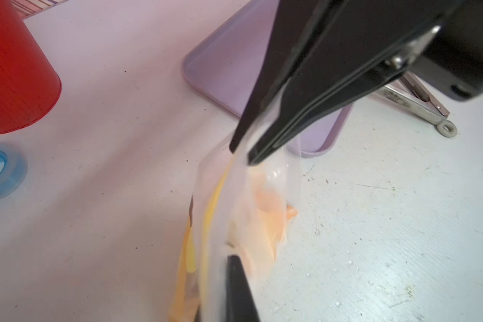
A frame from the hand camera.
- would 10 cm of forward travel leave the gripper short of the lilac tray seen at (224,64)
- yes
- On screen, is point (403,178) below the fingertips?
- no
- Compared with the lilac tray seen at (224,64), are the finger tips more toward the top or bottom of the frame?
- bottom
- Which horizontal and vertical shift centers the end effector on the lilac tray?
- right: 0.1 cm, then up: 0.5 cm
